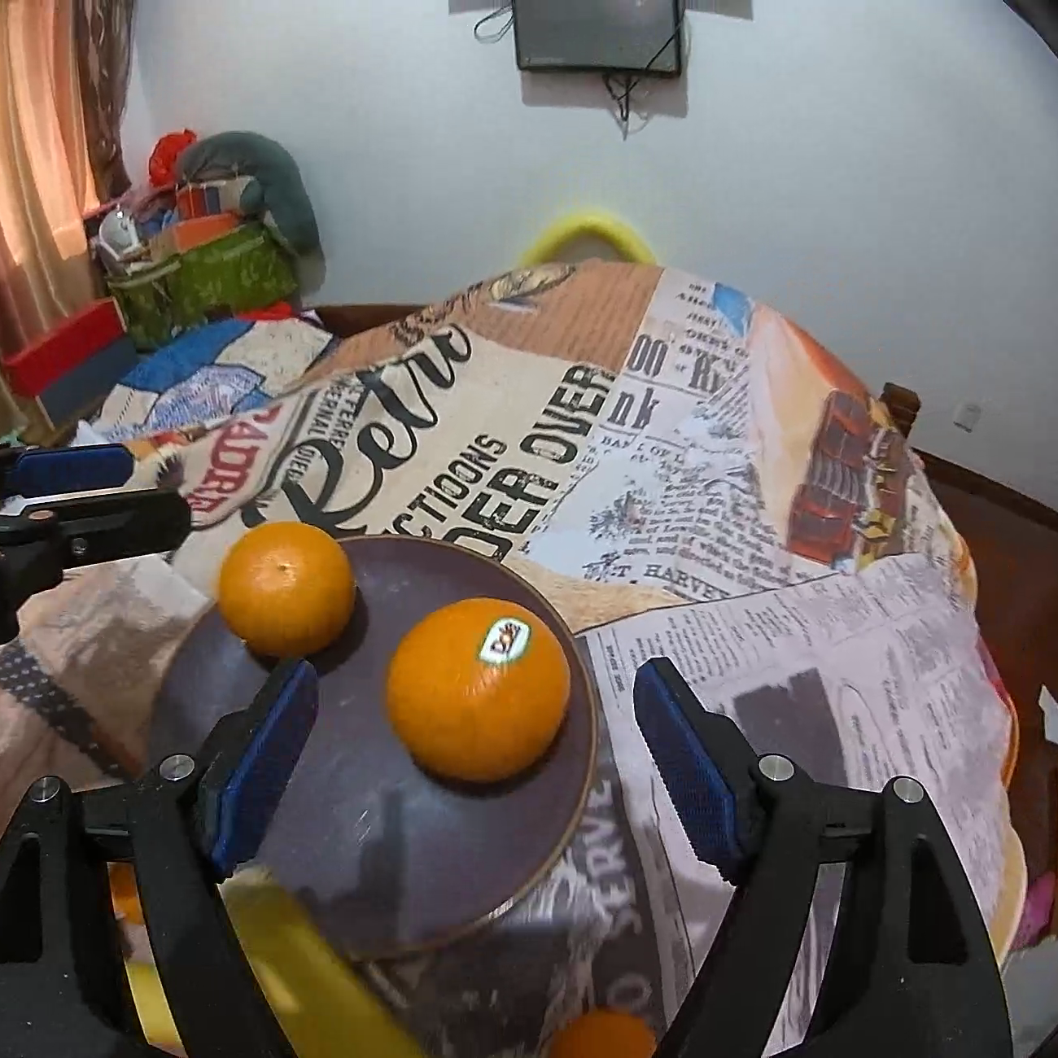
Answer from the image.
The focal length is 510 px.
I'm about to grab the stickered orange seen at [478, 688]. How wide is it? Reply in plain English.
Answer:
Maybe 6.4 centimetres.
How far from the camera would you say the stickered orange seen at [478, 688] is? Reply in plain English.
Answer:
It's 15.6 centimetres away.
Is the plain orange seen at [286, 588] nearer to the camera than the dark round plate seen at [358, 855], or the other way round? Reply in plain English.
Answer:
The dark round plate is in front.
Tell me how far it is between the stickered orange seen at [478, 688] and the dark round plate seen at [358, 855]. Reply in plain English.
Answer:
Straight line: 8.4 centimetres.
